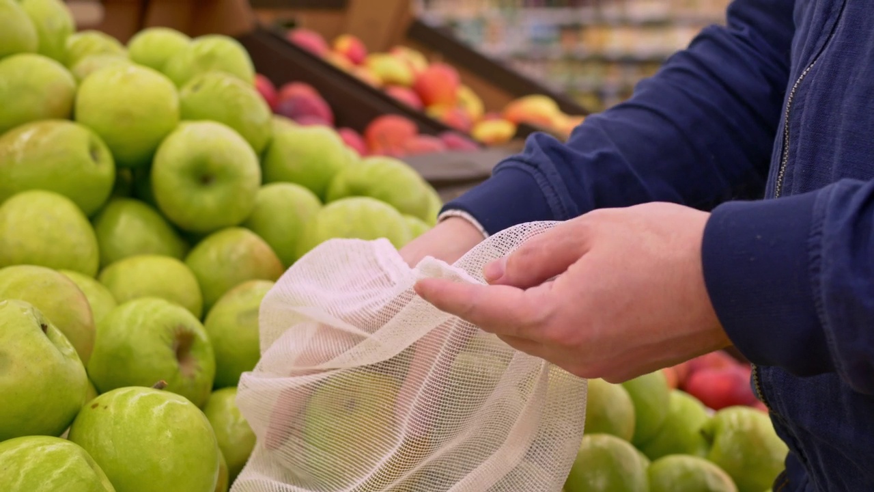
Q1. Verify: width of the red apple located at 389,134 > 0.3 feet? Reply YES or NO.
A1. NO

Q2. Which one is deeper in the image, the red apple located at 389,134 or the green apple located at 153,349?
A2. Farther: the red apple

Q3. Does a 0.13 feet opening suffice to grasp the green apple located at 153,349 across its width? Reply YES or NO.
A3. NO

